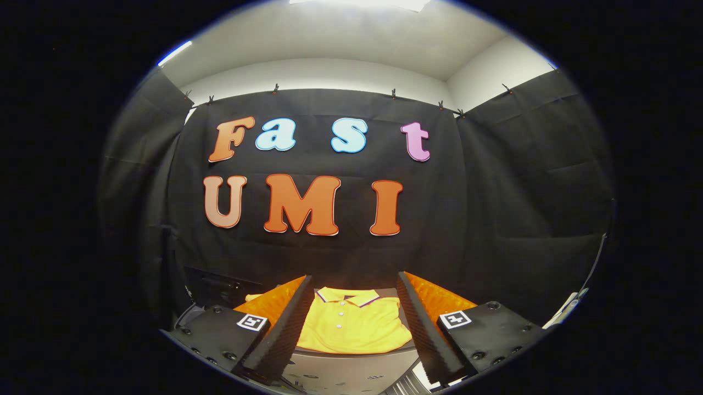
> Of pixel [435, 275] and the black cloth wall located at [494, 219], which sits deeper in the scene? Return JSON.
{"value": "pixel [435, 275]"}
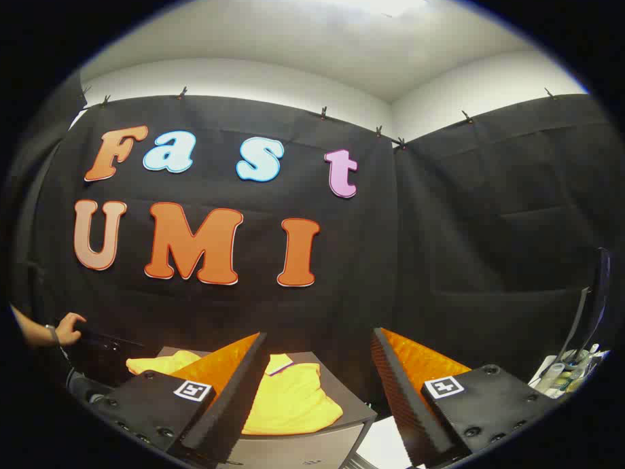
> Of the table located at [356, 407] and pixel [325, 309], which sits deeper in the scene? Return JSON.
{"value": "pixel [325, 309]"}
